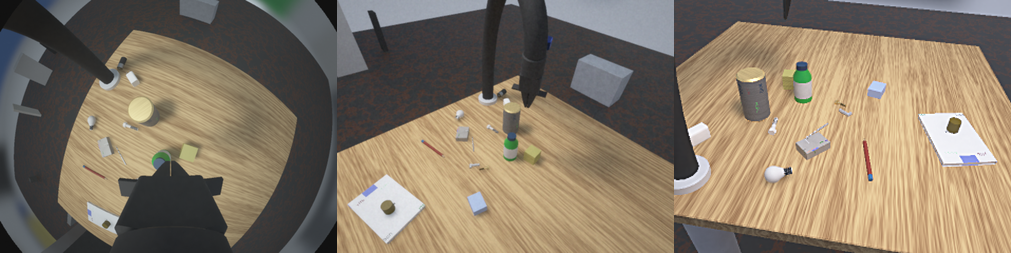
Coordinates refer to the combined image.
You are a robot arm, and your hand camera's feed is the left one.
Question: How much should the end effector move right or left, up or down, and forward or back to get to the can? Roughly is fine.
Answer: 6 cm to the left, 8 cm up, 11 cm forward

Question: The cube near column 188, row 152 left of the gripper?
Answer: no

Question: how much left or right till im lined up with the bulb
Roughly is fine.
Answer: 29 cm to the left

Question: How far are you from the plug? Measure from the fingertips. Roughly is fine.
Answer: about 32 cm

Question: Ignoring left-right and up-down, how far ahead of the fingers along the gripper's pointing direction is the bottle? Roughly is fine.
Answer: about 10 cm

